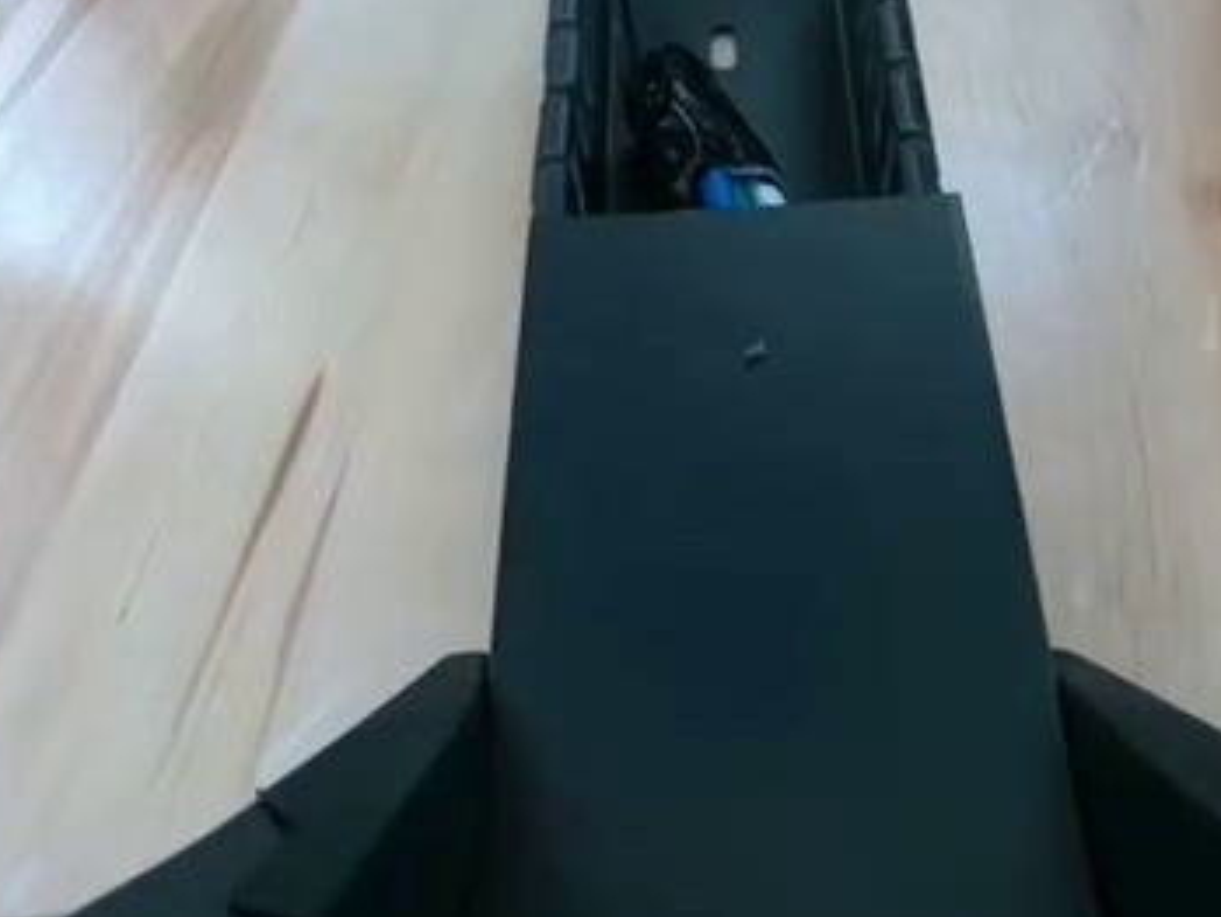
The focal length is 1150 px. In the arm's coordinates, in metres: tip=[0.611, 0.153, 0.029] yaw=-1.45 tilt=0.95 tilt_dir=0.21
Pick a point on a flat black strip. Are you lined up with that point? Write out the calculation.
Flat black strip: at (746, 428)
Where the gripper would land if lowered straight down: (776, 726)
Gap right in the image ≈ -0.001 m
Gap up in the image ≈ 0.028 m
Image right, in the arm's axes = (cos(yaw), sin(yaw)) = (cos(-1.45), sin(-1.45)) = (0.121, -0.993)
Image up, in the arm's axes = (-sin(yaw), cos(yaw)) = (0.993, 0.121)
Move = gap right * image right + gap up * image up = -0.001 * (0.121, -0.993) + 0.028 * (0.993, 0.121) = (0.028, 0.004) m
Goal = tip + move = (0.611, 0.153) + (0.028, 0.004) = (0.639, 0.157) m
Distance to move = sqrt(0.028^2 + 0.004^2) = 0.028 m
Lined up (within 0.02 m)? 0.028 >= 0.02, so no
